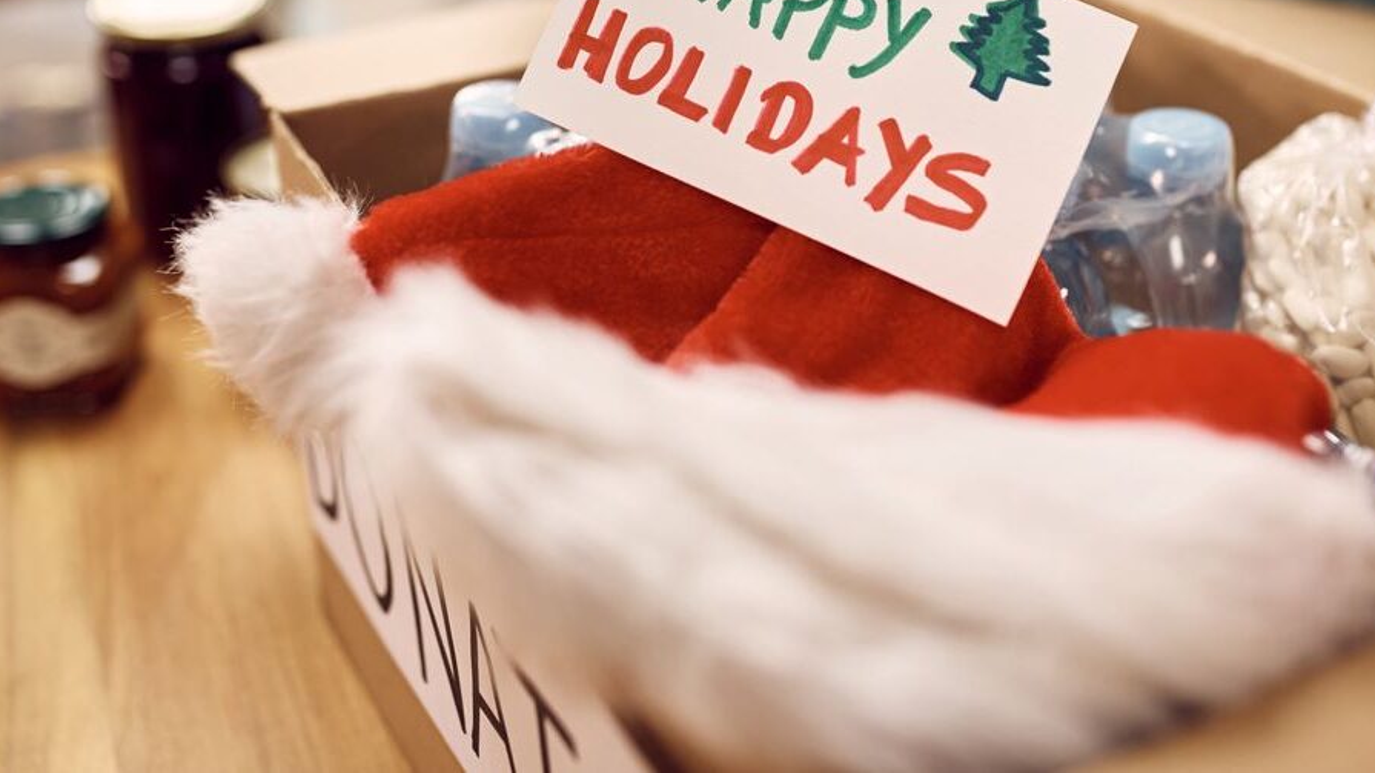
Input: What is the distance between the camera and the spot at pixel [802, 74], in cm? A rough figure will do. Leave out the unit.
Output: 62
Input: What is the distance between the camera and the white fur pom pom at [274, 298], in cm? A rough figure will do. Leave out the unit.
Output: 56
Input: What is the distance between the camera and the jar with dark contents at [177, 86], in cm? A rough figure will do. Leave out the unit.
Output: 90
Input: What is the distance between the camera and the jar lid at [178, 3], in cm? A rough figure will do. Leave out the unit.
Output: 93
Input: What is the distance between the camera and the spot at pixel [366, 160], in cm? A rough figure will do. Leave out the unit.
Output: 75
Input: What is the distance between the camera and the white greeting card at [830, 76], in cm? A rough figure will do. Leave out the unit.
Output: 62
